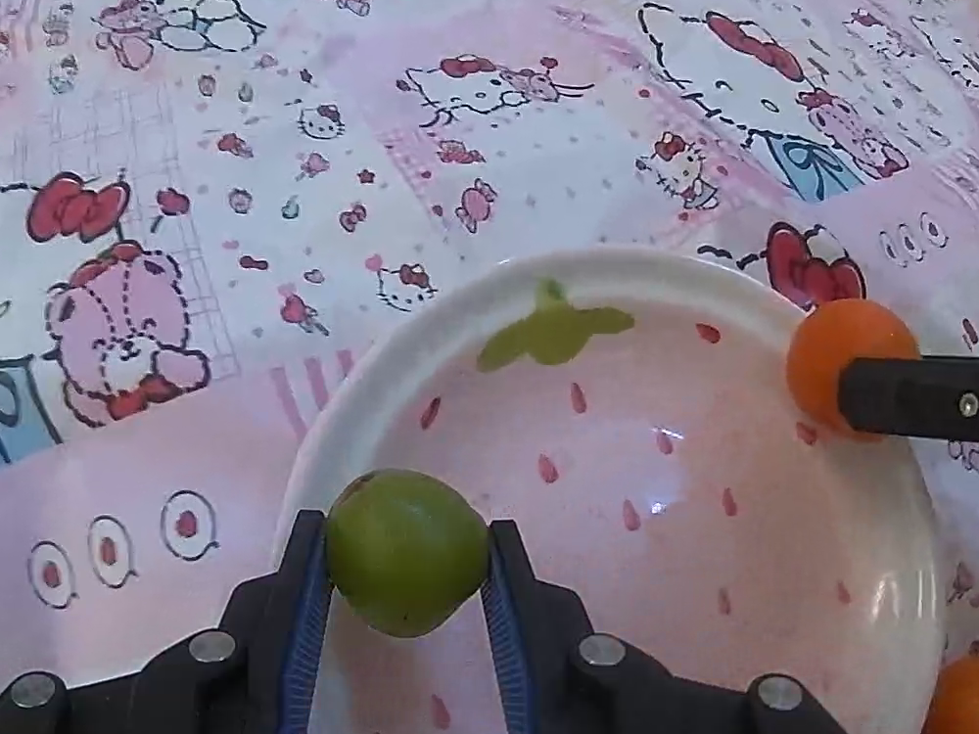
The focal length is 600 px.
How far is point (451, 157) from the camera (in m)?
0.200
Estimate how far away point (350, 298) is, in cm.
17.3
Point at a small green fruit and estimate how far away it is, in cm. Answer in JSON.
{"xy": [407, 542], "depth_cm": 10.2}
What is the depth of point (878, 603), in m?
0.138
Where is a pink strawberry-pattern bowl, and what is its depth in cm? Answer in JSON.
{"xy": [657, 467], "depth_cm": 16.9}
